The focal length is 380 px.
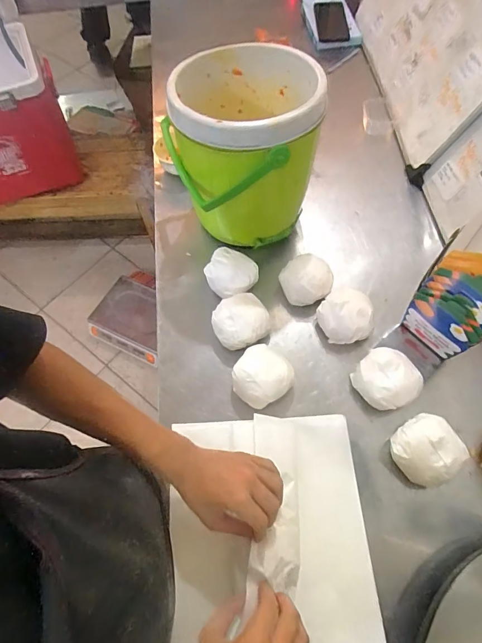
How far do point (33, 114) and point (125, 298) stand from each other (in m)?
0.67

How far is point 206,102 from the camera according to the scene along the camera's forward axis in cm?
63.4

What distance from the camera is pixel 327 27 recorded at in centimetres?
110.2

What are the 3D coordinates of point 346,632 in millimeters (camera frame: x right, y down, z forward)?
(121, 356, 439)

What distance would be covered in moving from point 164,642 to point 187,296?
1.502 feet

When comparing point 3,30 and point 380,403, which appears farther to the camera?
point 3,30

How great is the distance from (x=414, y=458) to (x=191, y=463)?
0.28 metres

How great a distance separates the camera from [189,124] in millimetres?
482

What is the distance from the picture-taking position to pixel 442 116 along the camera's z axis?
0.73 metres

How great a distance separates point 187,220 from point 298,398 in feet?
1.30

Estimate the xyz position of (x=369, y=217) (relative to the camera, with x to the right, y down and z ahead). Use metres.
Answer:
(0.275, -0.222, 0.825)

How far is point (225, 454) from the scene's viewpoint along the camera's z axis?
45.8cm

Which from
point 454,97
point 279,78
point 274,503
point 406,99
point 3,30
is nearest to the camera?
point 274,503

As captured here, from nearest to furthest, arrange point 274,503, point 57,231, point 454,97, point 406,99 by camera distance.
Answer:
1. point 274,503
2. point 454,97
3. point 406,99
4. point 57,231

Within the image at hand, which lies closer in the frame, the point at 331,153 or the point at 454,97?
the point at 454,97

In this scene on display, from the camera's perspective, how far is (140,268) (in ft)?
5.68

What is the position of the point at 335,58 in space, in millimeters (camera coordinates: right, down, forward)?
(227, -632, 922)

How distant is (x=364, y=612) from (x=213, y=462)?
0.817 ft

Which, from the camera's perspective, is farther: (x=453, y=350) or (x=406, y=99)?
(x=406, y=99)

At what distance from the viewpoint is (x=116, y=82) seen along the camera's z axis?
75.00 inches

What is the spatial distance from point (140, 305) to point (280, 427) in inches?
42.82

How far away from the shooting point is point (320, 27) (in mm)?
1103

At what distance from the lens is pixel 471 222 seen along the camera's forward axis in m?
0.64
